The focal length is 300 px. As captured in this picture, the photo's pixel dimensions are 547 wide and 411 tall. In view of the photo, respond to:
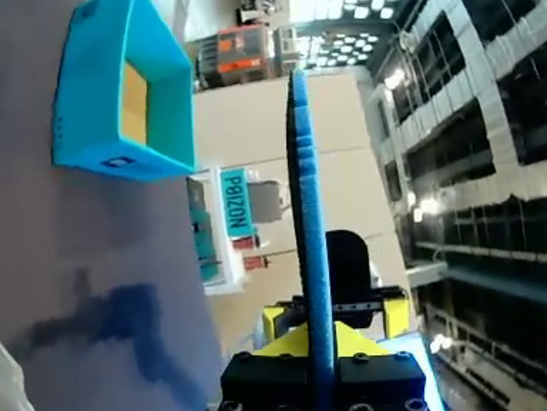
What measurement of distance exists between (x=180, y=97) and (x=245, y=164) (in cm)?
184.2

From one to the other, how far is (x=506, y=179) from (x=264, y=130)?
546.0 cm

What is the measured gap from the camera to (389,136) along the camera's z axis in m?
8.51

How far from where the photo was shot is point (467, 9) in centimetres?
494.6

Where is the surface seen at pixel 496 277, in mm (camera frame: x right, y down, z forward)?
(5073, 1703, 5421)

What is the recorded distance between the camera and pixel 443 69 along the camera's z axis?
21.066 ft

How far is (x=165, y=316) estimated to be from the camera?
689 mm

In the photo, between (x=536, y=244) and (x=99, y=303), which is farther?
(x=536, y=244)

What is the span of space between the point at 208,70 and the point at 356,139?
2674mm

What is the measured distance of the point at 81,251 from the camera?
0.43 meters

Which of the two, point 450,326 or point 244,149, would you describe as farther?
point 450,326

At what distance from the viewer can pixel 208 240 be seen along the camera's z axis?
190.5cm

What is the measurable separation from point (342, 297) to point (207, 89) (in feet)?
15.12

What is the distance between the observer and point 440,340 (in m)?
7.16

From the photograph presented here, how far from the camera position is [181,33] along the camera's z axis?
11.172 feet

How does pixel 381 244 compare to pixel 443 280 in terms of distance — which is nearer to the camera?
pixel 381 244

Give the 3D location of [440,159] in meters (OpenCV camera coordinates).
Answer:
(4.490, -1.291, 7.198)

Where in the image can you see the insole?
(305, 203)
